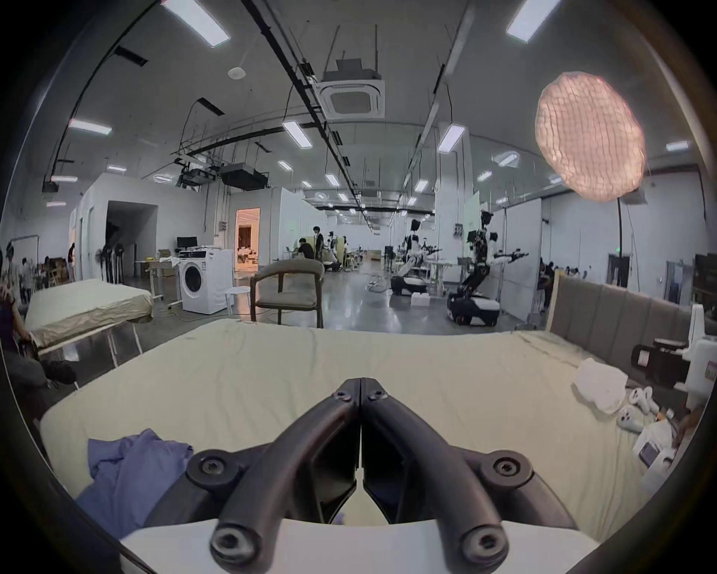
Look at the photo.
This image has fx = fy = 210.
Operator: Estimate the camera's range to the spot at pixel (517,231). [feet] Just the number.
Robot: 8.5
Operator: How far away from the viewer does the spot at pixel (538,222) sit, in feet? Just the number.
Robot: 6.7
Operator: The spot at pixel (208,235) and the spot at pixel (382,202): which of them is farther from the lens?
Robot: spot at pixel (382,202)
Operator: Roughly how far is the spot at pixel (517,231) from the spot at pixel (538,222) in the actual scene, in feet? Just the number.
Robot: 1.8
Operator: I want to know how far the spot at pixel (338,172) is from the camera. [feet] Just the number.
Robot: 24.0
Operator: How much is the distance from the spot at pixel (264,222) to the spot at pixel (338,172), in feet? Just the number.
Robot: 11.0
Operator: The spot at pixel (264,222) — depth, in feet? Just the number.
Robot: 21.6
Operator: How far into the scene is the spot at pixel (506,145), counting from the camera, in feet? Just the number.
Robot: 16.3
